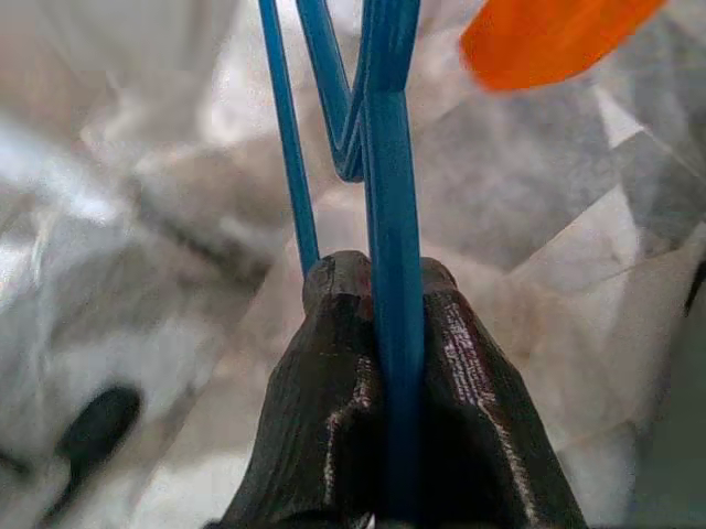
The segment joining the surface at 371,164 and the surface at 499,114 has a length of 86 centimetres.
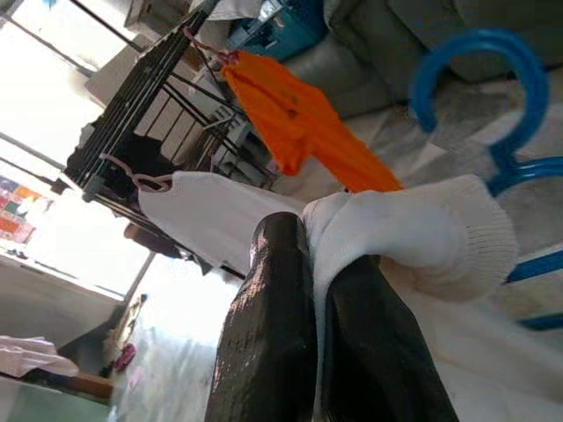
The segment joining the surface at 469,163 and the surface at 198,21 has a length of 82 centimetres.
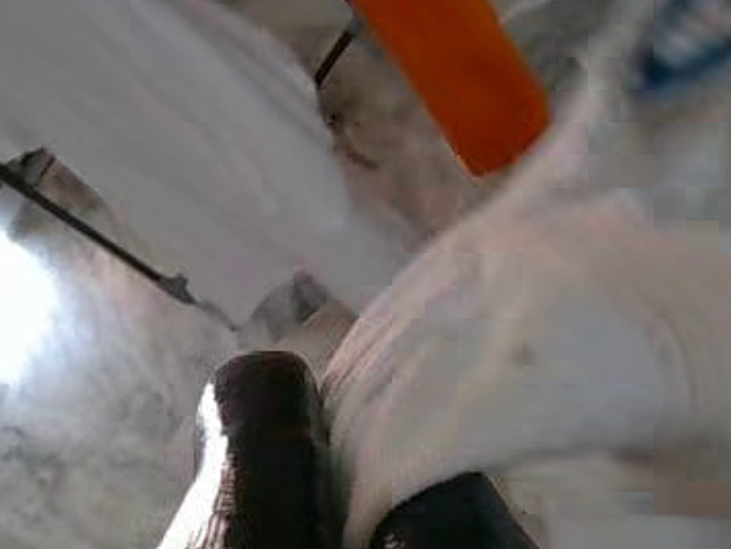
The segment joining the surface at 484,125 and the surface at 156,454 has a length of 65 centimetres.
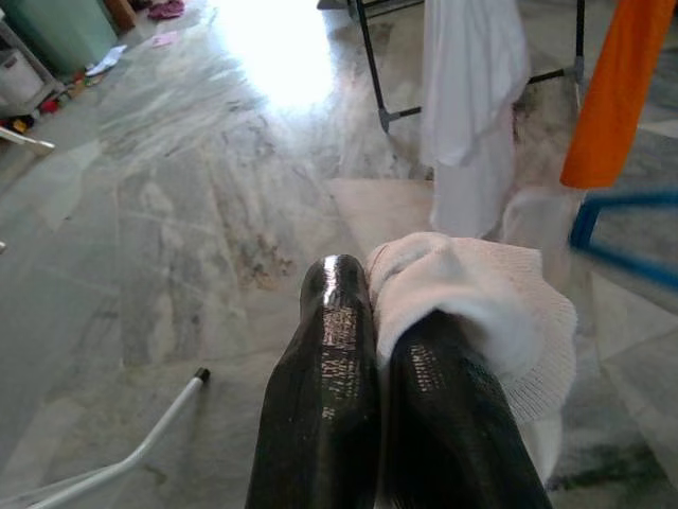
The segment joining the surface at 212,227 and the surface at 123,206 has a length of 35 centimetres.
